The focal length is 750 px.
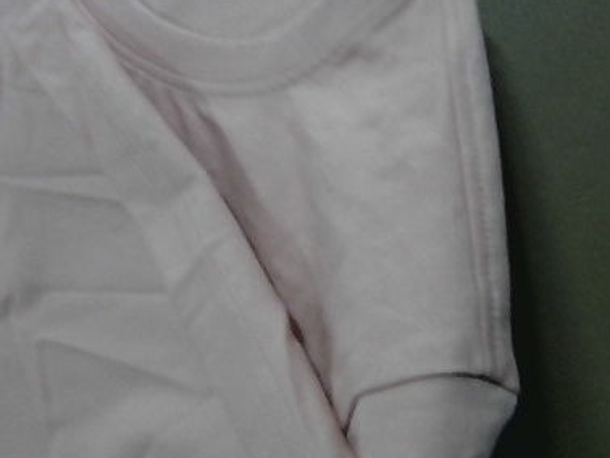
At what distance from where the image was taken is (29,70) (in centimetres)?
28.2

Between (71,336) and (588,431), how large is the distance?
18.2 centimetres

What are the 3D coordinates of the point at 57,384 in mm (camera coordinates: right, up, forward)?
(-91, -57, 278)

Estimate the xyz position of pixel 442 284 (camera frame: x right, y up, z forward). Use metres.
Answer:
(0.041, -0.017, 0.221)

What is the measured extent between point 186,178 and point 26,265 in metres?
0.072

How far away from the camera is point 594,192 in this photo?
23.9cm

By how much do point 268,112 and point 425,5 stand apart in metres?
0.064

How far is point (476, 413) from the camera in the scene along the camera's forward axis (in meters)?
0.207

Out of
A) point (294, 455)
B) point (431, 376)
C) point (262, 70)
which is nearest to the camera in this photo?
point (431, 376)

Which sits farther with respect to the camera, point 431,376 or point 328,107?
point 328,107

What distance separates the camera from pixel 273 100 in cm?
26.0

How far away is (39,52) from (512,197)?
18.1 cm

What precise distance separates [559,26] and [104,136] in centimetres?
16.3

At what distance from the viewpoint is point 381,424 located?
0.699 feet

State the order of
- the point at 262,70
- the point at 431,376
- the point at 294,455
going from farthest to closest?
the point at 262,70 → the point at 294,455 → the point at 431,376

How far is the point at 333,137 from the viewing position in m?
0.249

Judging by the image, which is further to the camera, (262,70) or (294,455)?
(262,70)

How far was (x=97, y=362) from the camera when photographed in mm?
275

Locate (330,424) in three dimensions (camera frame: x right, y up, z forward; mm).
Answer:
(8, -60, 230)

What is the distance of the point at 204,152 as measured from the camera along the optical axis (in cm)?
26.7

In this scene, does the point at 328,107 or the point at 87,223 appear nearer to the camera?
the point at 328,107

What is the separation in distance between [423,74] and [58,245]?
0.146m

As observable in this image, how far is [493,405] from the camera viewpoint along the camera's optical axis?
0.684 feet
